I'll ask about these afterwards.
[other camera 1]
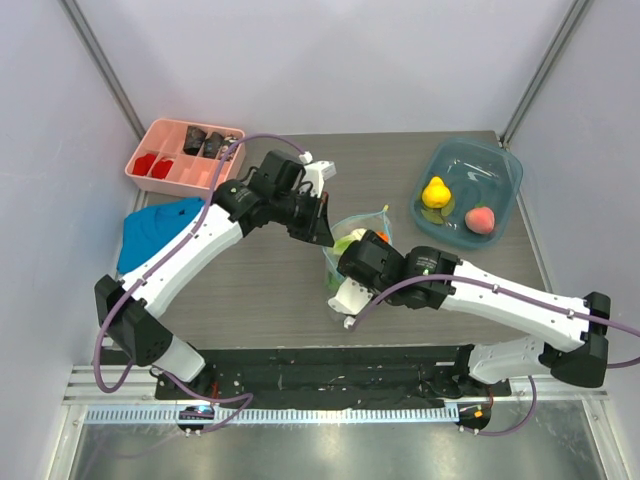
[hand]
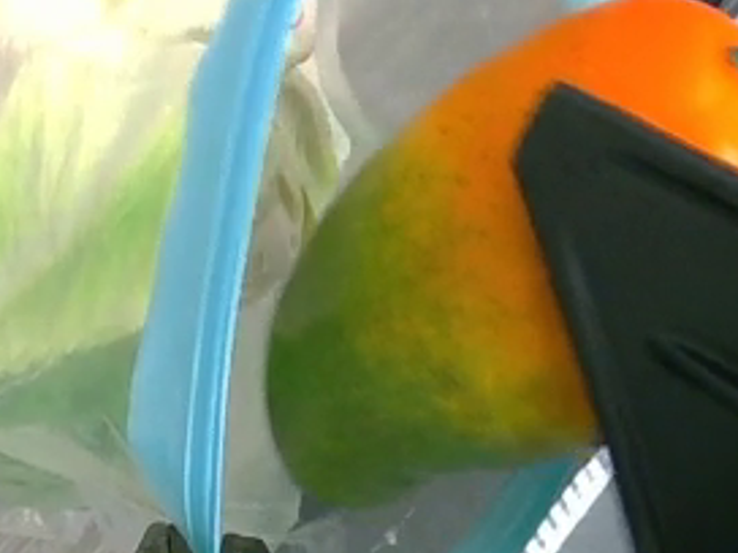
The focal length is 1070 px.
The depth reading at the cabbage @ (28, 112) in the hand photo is 178mm.
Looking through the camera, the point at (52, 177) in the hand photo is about 180mm away.
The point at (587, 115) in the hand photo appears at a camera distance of 142mm.
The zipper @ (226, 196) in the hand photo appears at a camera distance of 126mm.
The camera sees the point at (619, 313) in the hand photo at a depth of 145mm.
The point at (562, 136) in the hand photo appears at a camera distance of 144mm.
